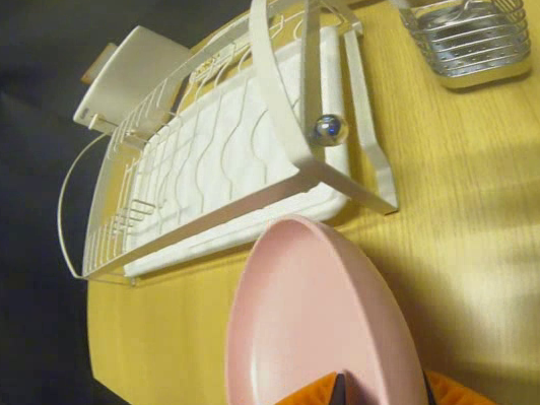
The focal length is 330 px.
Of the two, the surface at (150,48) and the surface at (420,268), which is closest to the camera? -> The surface at (420,268).
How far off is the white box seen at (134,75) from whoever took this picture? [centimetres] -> 48.5 cm.
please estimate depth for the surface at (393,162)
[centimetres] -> 20.7 cm.
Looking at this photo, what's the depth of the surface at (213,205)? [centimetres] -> 33.0 cm.
